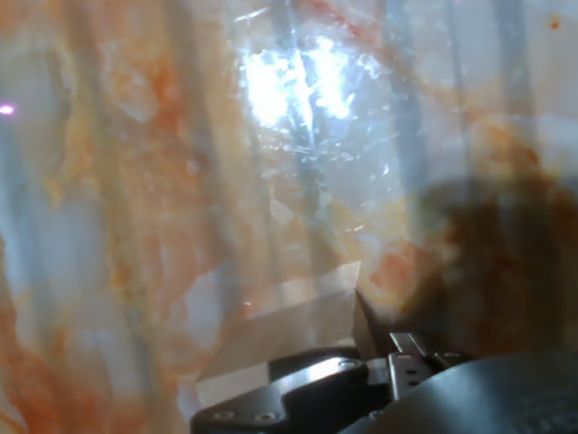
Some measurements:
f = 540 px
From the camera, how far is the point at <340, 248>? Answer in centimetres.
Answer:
24.0 centimetres
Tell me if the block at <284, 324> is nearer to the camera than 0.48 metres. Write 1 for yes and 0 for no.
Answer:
1
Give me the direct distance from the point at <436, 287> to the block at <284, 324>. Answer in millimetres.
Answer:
68 millimetres
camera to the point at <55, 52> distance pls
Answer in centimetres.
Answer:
24.7 centimetres
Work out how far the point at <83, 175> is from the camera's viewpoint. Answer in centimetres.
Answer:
25.3 centimetres
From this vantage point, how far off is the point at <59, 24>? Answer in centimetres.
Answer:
24.5 centimetres
